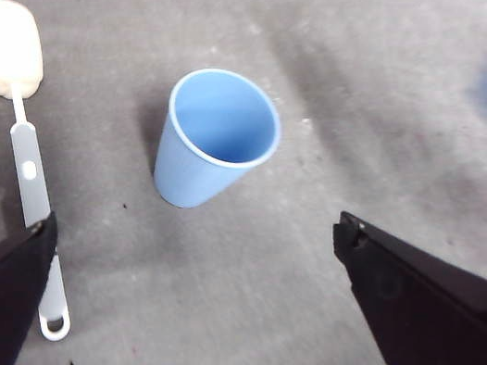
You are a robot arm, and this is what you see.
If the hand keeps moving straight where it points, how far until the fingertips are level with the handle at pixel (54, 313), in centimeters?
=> Approx. 12.0 centimeters.
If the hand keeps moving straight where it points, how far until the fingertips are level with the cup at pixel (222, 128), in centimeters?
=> Approx. 22.9 centimeters.
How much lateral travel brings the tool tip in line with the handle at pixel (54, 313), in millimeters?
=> That's 100 millimeters left.
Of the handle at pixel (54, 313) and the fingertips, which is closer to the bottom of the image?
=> The handle at pixel (54, 313) is closer to the bottom edge than the fingertips.
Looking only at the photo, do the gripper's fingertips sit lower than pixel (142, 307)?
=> No.
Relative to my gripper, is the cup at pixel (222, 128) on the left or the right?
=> My answer: right.
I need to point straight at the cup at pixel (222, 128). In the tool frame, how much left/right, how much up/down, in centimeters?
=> Go 2.1 centimeters right and 4.3 centimeters down.
